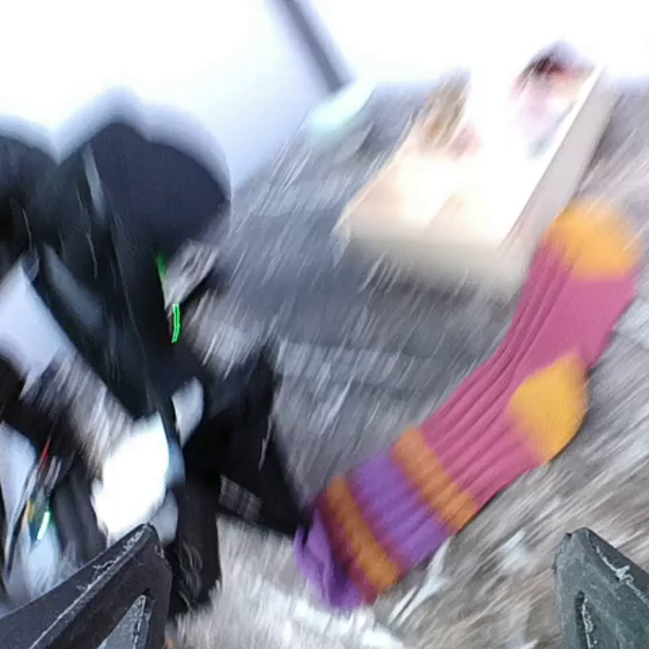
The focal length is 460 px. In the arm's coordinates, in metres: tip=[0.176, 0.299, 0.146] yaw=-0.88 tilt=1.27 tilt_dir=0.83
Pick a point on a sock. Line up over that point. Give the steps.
Sock: pixel (384, 517)
Where the gripper would land: (490, 630)
Error right in the picture ≈ -0.054 m
Error up in the picture ≈ 0.074 m
Picture right, in the arm's axes = (cos(yaw), sin(yaw)) = (cos(-0.88), sin(-0.88)) = (0.637, -0.771)
Picture up, in the arm's axes = (-sin(yaw), cos(yaw)) = (0.771, 0.637)
Move = error right × picture right + error up × picture up = -0.054 × (0.637, -0.771) + 0.074 × (0.771, 0.637) = (0.023, 0.089) m
Target = tip + move = (0.176, 0.299) + (0.023, 0.089) = (0.199, 0.388) m
Distance to move = √(0.023² + 0.089²) = 0.092 m
Lined up before the move (within 0.02 m)? 0.092 ≥ 0.02, so no
